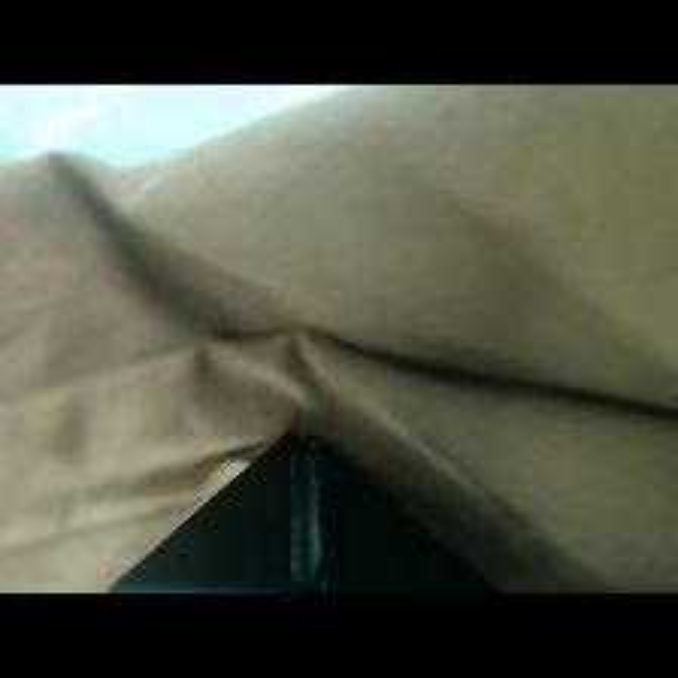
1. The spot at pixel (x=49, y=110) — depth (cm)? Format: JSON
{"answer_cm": 17.3}
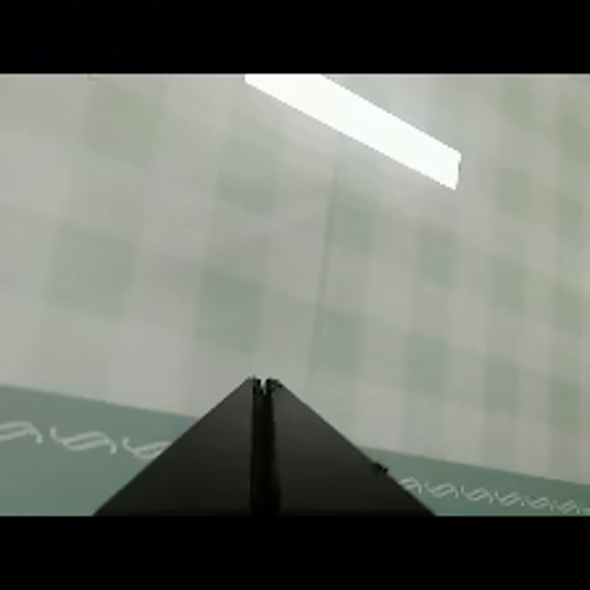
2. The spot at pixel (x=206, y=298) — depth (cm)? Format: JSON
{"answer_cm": 34.5}
